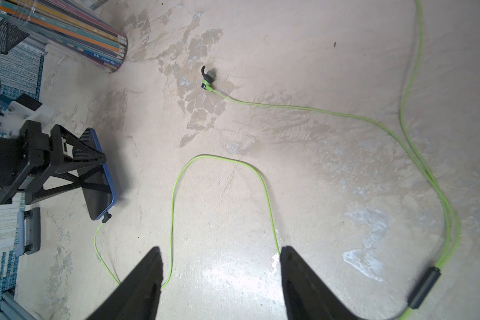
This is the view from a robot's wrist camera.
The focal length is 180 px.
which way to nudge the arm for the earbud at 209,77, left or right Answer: left
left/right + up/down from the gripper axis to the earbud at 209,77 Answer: left: 2.0 cm; up: 6.5 cm
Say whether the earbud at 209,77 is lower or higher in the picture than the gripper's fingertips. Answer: higher
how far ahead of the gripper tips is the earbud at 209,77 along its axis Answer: 22.0 cm
